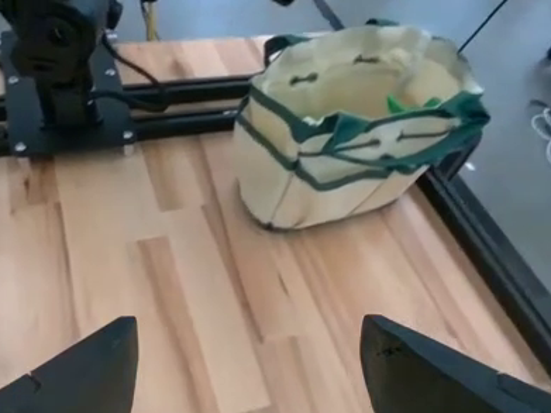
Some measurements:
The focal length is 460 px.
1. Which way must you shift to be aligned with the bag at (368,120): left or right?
The bag at (368,120) is positioned to the gripper's right.
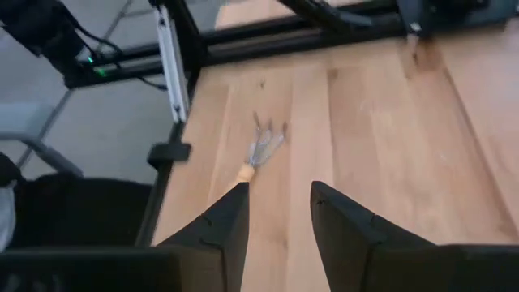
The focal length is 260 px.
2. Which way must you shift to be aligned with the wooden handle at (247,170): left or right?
The wooden handle at (247,170) is positioned to the gripper's left.
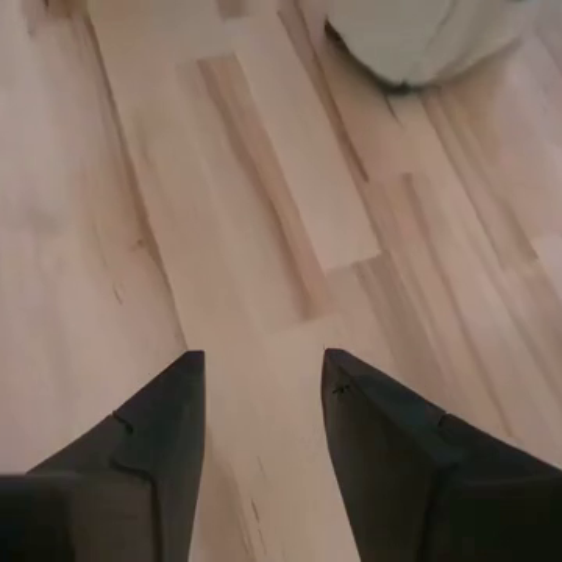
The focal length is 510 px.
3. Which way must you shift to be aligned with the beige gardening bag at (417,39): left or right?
The beige gardening bag at (417,39) is positioned to the gripper's right.
